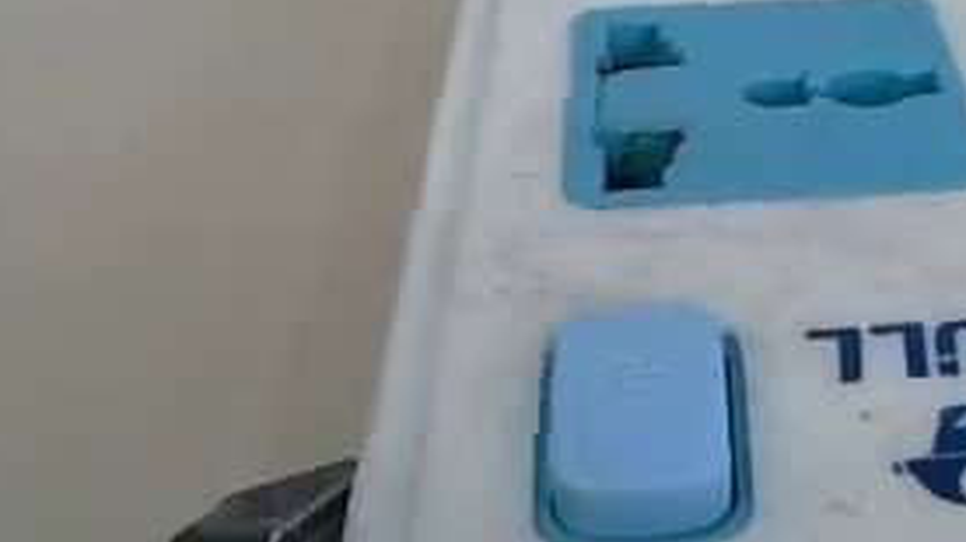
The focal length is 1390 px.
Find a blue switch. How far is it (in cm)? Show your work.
Pixel: (642, 456)
Edge pixels: (544, 424), (740, 424)
Apparent size = 740 - 544 = 196 px
Actual size: about 1.1 cm
Depth = focal length * actual size / apparent size = 1390 * 1.1 / 196 = 7.8 cm
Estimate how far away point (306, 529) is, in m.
0.079
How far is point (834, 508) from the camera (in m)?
0.078
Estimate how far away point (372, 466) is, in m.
0.082
